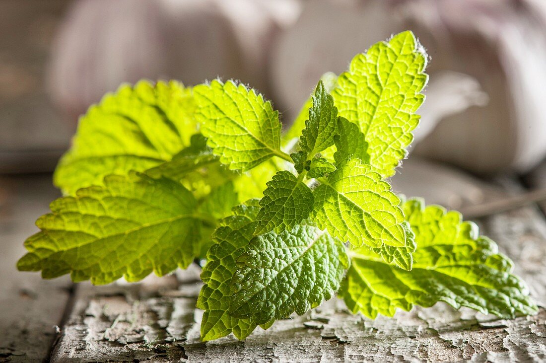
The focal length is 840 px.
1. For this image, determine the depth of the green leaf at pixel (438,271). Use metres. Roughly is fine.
0.17 metres.
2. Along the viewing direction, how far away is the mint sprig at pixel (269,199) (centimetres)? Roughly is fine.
Looks like 16 centimetres.
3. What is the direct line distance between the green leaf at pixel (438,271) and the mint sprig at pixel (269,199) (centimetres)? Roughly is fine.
Best guess: 4 centimetres.
